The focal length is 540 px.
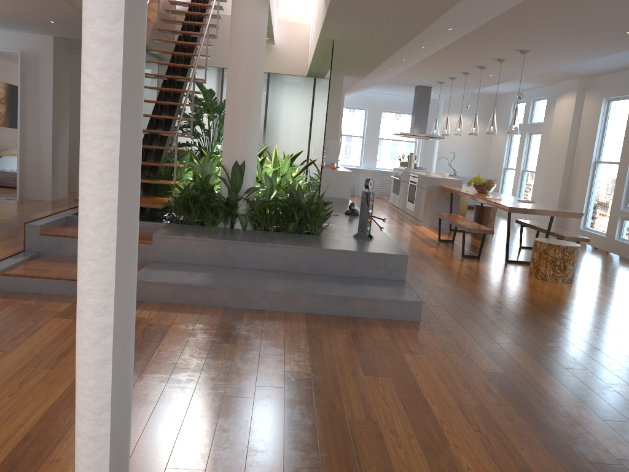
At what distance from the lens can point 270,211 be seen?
4991mm

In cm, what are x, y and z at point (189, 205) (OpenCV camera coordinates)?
(-114, -28, 497)

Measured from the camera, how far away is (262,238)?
4.66 m

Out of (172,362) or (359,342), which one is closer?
(172,362)

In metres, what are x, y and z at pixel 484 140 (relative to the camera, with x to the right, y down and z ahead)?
(4.14, -2.33, 13.28)

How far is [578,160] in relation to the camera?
9289 millimetres

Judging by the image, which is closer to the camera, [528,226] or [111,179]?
[111,179]

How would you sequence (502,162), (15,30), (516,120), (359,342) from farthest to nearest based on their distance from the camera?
(502,162) > (15,30) > (516,120) > (359,342)

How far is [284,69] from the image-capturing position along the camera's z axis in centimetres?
893

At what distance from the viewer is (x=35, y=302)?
362 centimetres

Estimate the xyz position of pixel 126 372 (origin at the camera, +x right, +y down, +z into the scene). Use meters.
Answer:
(-0.38, 0.28, 1.11)

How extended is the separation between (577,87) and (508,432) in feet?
27.7

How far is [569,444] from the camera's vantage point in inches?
95.6

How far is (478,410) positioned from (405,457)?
64cm

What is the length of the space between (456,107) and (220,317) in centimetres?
1089

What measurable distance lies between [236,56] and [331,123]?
12.7 feet

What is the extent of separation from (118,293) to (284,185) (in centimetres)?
491

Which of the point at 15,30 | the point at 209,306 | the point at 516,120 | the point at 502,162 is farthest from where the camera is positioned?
the point at 502,162

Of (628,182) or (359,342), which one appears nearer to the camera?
(359,342)

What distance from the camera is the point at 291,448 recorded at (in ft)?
7.19

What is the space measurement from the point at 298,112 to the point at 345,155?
4.78 meters

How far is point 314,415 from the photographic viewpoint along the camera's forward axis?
248cm

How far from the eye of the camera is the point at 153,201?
5082 mm
